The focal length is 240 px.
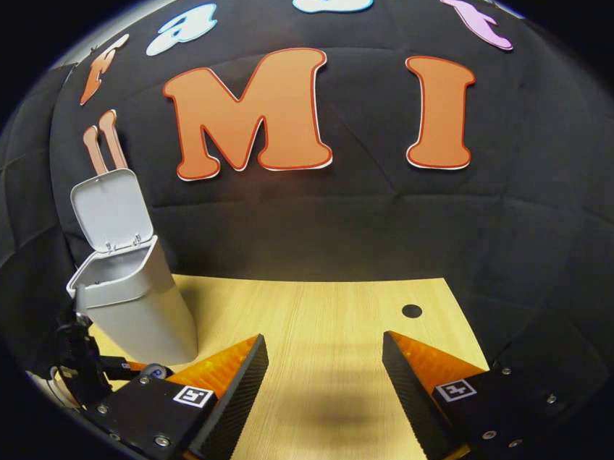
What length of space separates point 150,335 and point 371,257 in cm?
70.1

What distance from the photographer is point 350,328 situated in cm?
63.5

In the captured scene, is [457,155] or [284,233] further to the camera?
[284,233]

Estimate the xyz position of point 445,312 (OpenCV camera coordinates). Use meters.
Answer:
(0.453, 0.302, 0.625)

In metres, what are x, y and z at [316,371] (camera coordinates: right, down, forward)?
(0.021, 0.409, 0.498)

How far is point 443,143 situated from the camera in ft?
1.606

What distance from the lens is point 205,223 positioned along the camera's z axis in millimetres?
704

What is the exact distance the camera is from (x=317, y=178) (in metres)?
0.588

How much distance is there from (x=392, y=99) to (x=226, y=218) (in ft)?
1.934

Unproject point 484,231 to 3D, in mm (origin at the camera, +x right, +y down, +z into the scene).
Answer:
(592, 0, 623)

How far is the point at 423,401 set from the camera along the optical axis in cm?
6.4

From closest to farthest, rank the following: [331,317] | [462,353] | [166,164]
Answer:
[462,353] < [166,164] < [331,317]

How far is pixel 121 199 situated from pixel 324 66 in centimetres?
61.6

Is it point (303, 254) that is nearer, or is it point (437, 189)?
point (437, 189)

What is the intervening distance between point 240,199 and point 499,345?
1478 millimetres

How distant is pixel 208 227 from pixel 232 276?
0.842ft

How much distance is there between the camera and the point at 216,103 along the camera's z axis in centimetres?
47.4

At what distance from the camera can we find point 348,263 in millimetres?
754

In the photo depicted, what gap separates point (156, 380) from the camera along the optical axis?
7.0cm

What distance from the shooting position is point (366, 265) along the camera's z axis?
2.465 feet

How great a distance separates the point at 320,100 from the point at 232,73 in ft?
0.775

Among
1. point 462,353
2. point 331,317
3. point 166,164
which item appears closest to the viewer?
point 462,353

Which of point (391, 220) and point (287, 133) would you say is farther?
point (391, 220)
